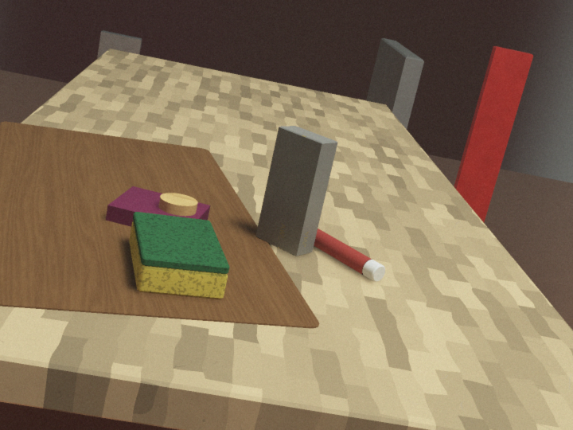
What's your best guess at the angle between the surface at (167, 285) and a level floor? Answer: 90 degrees
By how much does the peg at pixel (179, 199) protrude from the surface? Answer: 0.9 cm
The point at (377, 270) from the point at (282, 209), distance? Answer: 9.4 cm
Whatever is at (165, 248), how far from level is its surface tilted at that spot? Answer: 0 degrees
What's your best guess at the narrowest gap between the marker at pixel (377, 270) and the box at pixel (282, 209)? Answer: 1.1 cm
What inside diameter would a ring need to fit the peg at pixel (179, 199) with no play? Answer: 3.2 cm
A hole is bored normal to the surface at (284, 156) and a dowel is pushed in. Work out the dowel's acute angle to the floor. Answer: 0 degrees
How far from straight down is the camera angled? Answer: 73 degrees
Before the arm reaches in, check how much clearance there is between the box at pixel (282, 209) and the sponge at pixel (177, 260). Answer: 6.9 cm
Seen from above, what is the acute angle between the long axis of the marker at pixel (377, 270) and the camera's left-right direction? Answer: 50 degrees
